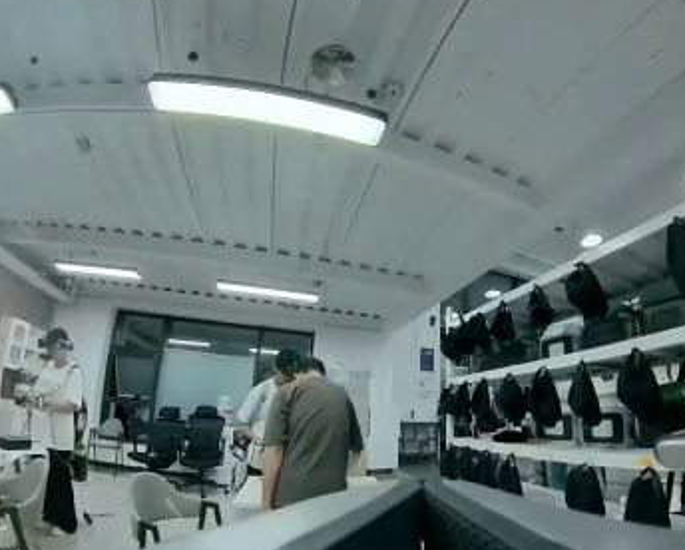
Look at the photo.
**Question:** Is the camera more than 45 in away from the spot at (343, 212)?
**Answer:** yes

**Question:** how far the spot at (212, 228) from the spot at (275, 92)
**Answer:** 209.7 cm

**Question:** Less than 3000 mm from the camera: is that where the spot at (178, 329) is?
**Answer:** no

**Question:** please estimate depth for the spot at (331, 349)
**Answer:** 478.2 cm

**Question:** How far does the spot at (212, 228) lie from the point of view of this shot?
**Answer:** 318.2 cm

